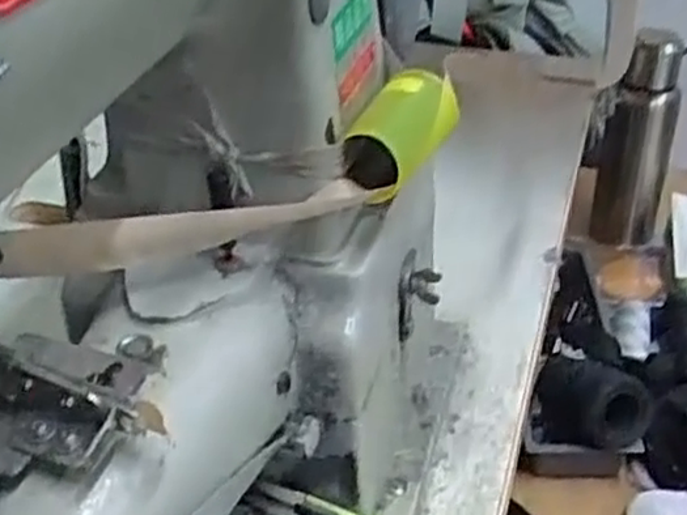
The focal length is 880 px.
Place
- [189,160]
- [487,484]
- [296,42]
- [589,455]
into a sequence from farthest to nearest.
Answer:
[589,455] → [487,484] → [189,160] → [296,42]

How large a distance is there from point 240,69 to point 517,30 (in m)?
1.03

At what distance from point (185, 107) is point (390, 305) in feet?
0.52

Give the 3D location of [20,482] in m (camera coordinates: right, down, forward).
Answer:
(-0.120, 0.084, 0.327)

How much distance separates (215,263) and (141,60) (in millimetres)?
128

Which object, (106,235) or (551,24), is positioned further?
(551,24)

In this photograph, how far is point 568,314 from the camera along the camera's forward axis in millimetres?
928

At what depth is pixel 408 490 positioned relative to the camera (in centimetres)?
51.6

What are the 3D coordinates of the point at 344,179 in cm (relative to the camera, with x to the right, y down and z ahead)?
(0.1, -3.6, 40.9)

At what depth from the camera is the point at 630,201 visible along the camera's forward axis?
1.09m

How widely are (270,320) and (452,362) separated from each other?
0.720ft

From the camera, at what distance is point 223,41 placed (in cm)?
36.9

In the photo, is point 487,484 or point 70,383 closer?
point 70,383

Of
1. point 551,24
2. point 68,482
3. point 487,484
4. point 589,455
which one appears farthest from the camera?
point 551,24

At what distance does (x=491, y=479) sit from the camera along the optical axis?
0.54 metres

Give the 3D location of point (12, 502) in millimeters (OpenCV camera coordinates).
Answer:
(-121, 90, 322)

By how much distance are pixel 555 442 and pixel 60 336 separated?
484 mm

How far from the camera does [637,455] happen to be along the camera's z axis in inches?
31.90

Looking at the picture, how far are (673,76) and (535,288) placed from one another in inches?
17.71

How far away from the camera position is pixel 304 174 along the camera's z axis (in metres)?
0.41

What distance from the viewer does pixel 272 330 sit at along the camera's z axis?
422mm

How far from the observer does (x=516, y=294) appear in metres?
0.69

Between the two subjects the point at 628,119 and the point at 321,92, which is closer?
the point at 321,92
